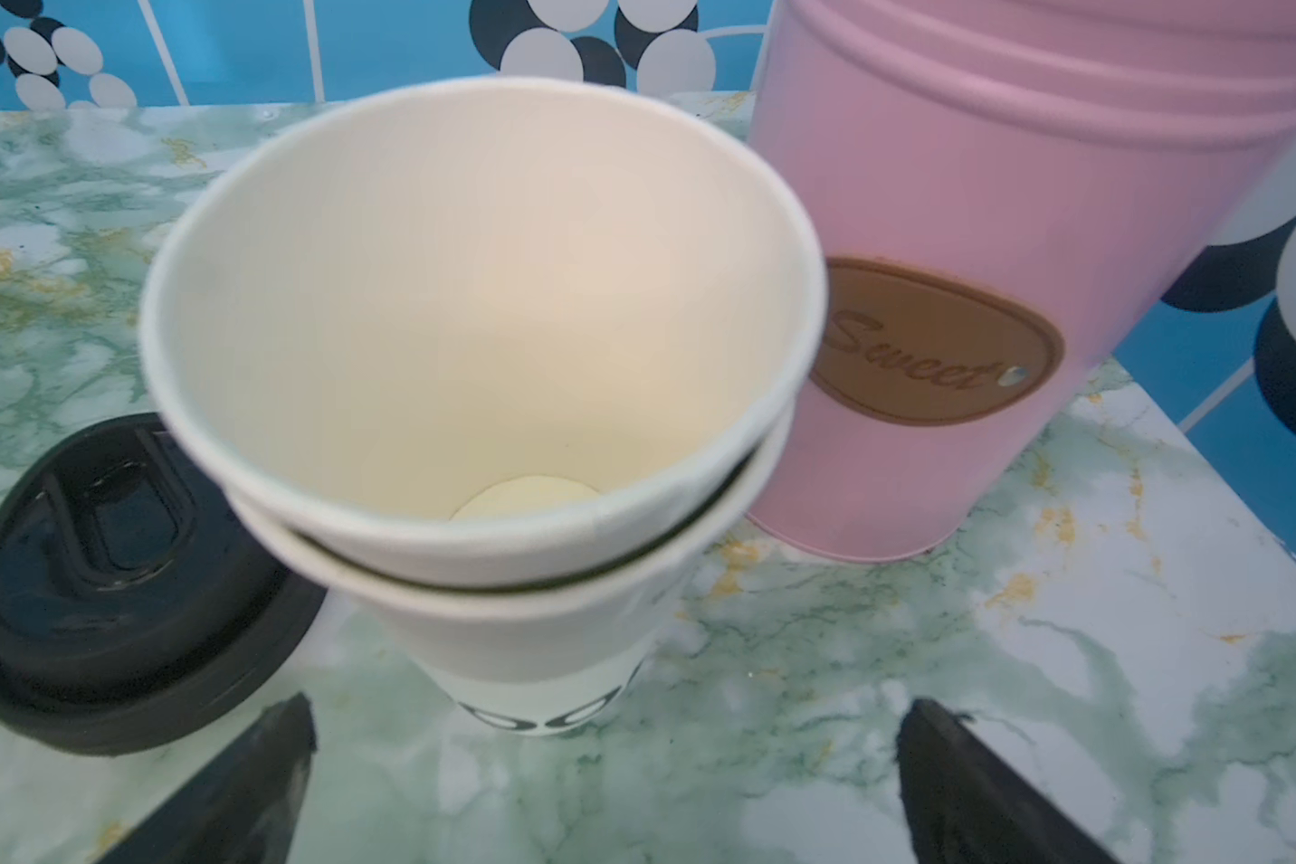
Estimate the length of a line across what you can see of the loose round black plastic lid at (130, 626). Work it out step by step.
Physical size ≈ 7.9 cm
Opposite edges: (6, 498), (219, 717)
Size in pixels = √((219 - 6)² + (717 - 498)²) = 305 px
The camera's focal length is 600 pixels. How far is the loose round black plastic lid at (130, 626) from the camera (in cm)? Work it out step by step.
Depth = focal length · physical size / size in pixels = 600 · 7.9 / 305 = 15.5 cm
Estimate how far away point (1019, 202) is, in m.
0.10
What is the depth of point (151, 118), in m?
0.35
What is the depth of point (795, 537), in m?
0.19
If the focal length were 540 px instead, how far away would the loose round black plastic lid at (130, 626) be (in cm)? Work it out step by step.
Depth = focal length · physical size / size in pixels = 540 · 7.9 / 305 = 14.0 cm
